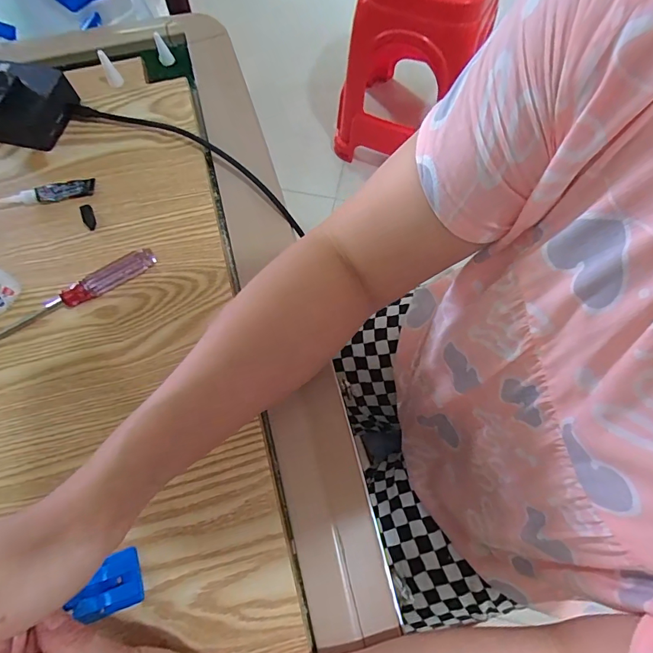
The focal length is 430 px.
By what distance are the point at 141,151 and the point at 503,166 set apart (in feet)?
1.140

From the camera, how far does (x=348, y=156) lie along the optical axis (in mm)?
1352

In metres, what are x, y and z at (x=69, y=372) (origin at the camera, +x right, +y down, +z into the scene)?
(-0.204, 0.037, 0.347)

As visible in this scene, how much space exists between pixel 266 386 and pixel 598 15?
248 millimetres

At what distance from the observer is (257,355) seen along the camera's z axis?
0.271 m

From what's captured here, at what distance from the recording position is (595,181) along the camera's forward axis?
209 millimetres

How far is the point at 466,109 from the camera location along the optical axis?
8.87 inches

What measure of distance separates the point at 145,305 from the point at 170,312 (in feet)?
0.076

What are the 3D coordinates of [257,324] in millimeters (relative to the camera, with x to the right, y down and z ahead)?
(-43, -2, 273)

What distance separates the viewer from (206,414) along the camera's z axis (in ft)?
0.831

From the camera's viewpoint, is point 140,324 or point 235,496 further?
point 140,324

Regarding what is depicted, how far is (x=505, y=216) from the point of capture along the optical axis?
0.249m

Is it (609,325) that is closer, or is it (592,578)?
(609,325)

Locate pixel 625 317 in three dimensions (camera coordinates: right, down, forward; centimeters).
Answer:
(15.2, -0.5, 21.5)

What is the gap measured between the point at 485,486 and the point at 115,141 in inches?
19.12

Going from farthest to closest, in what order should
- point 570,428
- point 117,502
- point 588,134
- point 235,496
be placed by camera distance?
point 235,496 → point 570,428 → point 117,502 → point 588,134

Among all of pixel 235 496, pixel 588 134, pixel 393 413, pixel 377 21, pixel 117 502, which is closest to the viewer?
pixel 588 134

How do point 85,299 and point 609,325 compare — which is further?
point 85,299

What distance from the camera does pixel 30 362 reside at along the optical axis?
1.151 feet

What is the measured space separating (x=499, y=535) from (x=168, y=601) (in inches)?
10.58

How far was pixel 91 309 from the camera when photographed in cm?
36.4

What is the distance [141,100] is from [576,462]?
503mm

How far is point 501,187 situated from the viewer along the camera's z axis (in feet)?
0.764
